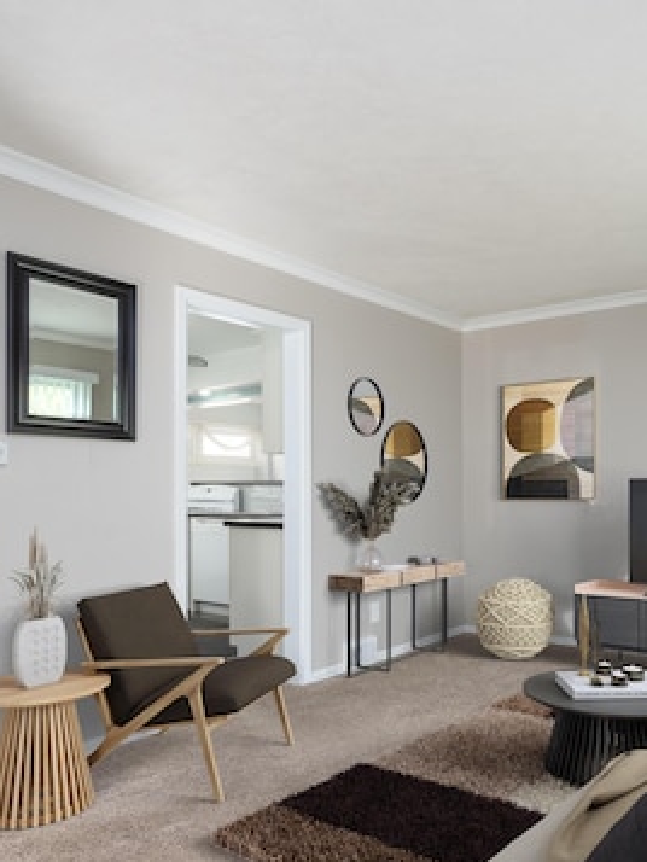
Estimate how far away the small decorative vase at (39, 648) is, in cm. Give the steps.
Endpoints: (39, 617), (39, 686)
True size ≈ 25.6 cm
Size in pixels = 686 − 617 = 69 px
Focal length ≈ 730 px
Distance from the camera = focal length × true size ÷ size in pixels = 730 × 25.6 ÷ 69 = 270.8 cm
